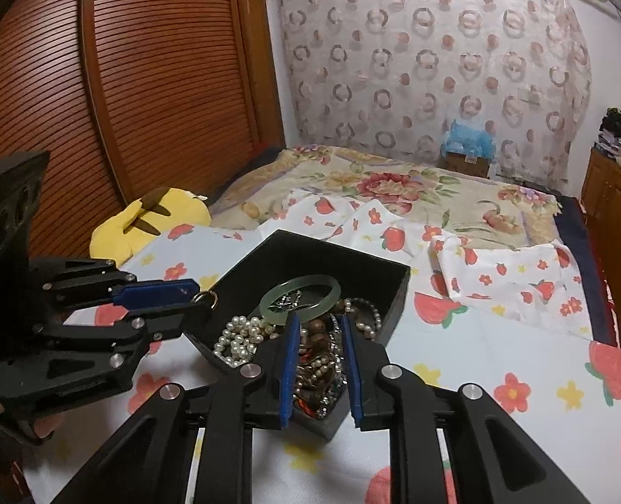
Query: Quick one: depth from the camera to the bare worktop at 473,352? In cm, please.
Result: 17.5
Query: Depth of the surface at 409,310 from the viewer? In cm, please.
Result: 22.1
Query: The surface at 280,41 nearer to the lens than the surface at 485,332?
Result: No
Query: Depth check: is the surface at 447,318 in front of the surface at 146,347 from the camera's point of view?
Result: No
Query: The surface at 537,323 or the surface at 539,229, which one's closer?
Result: surface at 537,323
